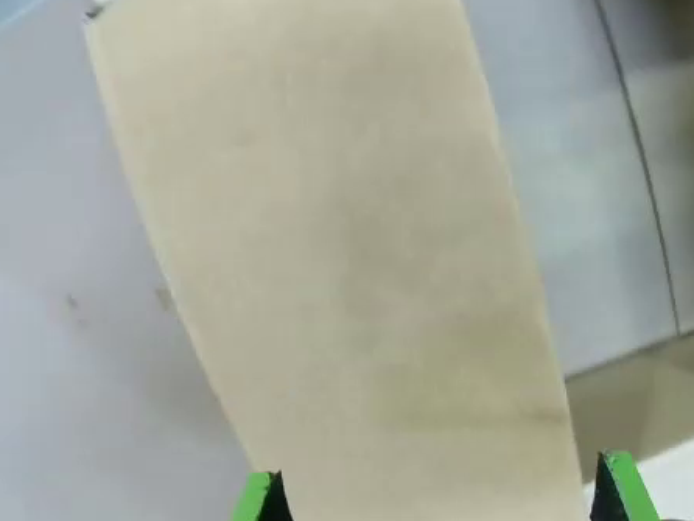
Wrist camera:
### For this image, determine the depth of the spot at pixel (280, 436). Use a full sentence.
The range from the camera to the spot at pixel (280, 436) is 7.8 in.

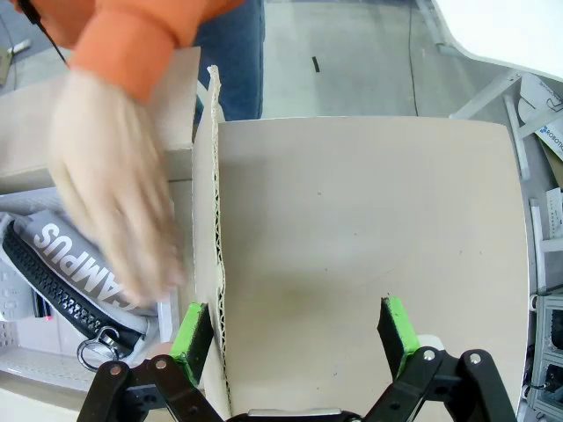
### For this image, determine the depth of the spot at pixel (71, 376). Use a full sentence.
The range from the camera to the spot at pixel (71, 376) is 11.2 in.

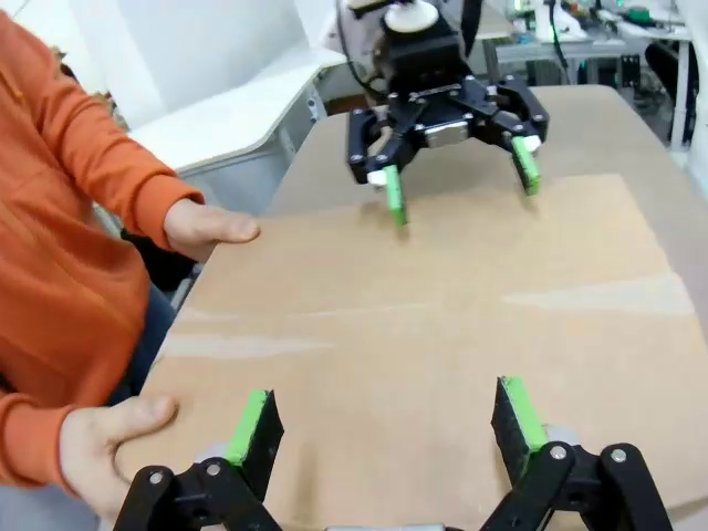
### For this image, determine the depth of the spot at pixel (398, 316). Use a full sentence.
The range from the camera to the spot at pixel (398, 316) is 9.1 in.

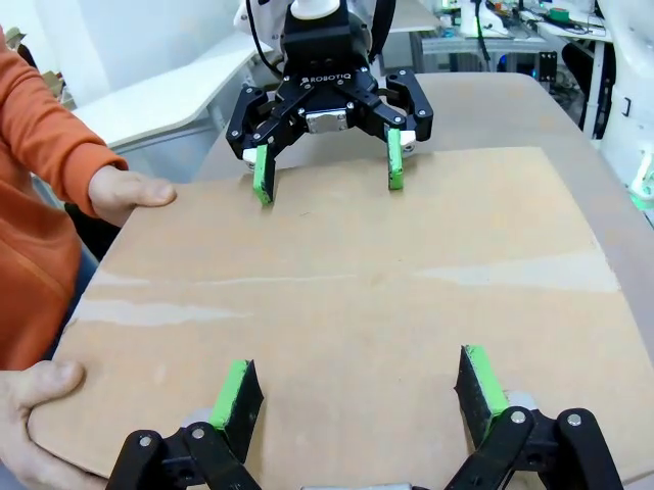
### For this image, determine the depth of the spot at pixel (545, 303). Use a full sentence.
The range from the camera to the spot at pixel (545, 303) is 6.0 in.

